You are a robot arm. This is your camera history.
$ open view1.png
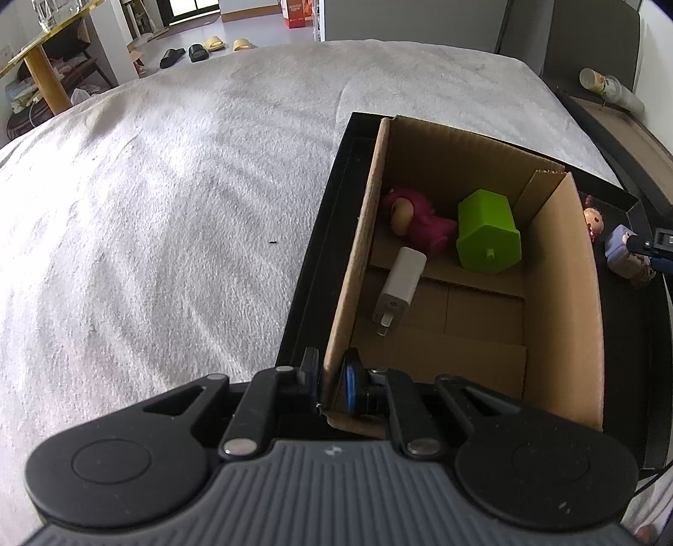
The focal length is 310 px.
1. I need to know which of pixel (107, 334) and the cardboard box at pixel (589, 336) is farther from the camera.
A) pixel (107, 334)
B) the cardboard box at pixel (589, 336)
A
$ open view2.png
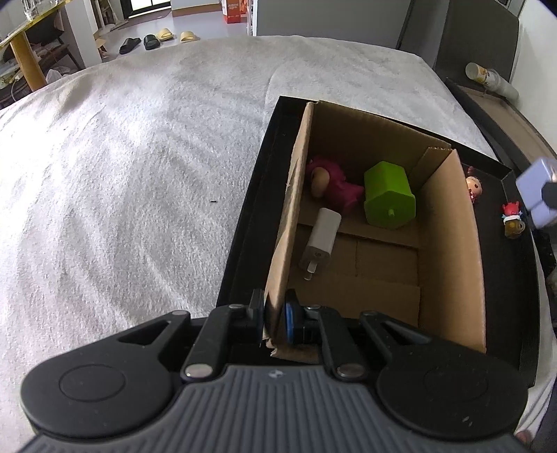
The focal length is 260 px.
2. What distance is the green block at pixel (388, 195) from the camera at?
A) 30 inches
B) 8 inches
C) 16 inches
B
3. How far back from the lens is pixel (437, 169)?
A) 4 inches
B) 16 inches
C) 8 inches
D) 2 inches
C
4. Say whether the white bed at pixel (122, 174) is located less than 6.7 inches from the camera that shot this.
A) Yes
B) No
B
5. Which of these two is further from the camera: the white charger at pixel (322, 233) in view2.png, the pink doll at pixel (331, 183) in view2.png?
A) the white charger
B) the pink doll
B
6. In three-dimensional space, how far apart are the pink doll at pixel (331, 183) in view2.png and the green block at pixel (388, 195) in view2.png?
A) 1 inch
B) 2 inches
B
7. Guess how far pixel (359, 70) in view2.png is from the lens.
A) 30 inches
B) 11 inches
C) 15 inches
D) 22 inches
C
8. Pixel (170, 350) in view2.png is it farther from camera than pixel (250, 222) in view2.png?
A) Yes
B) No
B
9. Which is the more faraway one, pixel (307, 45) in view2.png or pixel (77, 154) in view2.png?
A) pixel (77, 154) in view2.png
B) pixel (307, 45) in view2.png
B
